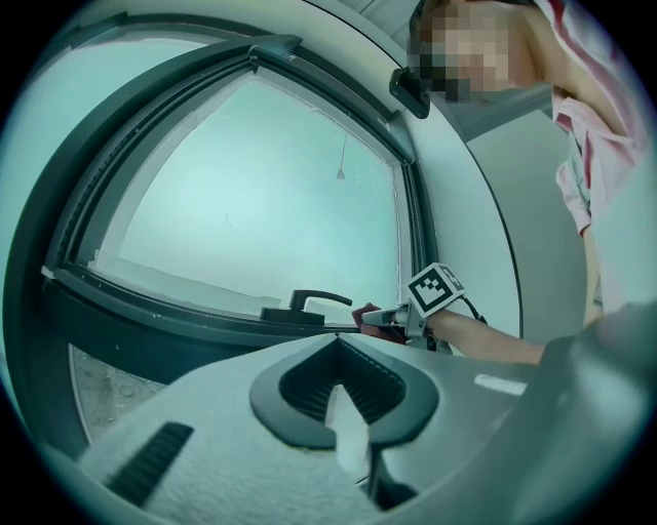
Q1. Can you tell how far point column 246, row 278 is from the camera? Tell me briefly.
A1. The depth of point column 246, row 278 is 10.1 in.

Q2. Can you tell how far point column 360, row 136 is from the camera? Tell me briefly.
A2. The depth of point column 360, row 136 is 22.3 in.

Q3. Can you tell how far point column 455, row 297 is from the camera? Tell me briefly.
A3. The depth of point column 455, row 297 is 7.3 in.

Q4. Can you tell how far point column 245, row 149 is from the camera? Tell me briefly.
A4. The depth of point column 245, row 149 is 11.5 in.

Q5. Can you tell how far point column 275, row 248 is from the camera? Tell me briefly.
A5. The depth of point column 275, row 248 is 11.8 in.

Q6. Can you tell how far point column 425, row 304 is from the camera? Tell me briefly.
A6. The depth of point column 425, row 304 is 8.3 in.

